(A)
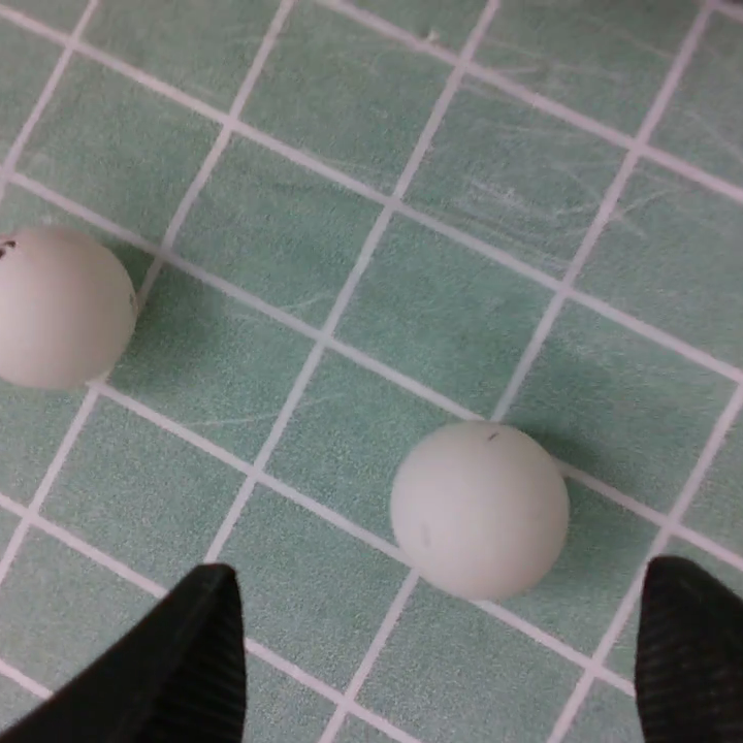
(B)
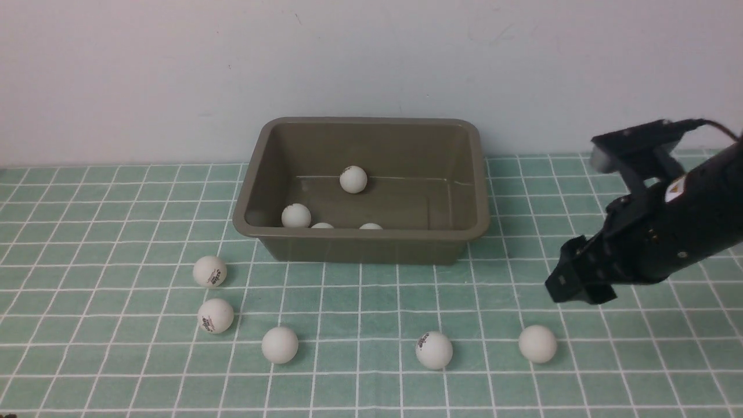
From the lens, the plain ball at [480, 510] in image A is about 19.8 cm away.
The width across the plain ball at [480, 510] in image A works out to 3.9 cm.
